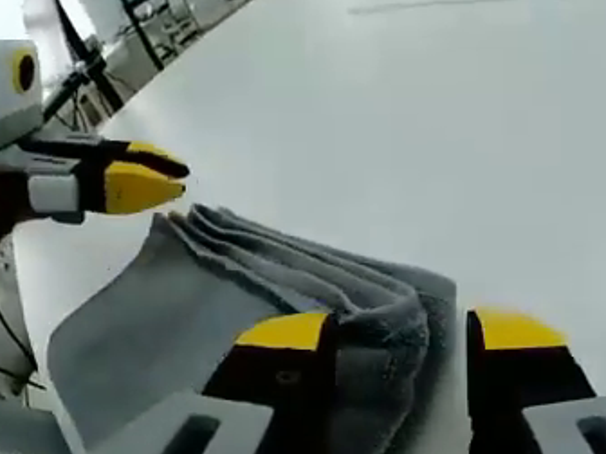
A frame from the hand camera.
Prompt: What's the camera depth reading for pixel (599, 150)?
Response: about 0.162 m

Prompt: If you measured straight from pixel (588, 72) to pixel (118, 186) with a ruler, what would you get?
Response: about 0.320 m

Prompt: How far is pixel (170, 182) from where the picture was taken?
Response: about 0.223 m

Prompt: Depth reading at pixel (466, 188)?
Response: about 0.199 m

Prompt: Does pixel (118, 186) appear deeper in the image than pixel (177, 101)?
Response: no

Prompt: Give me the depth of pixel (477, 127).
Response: about 0.221 m

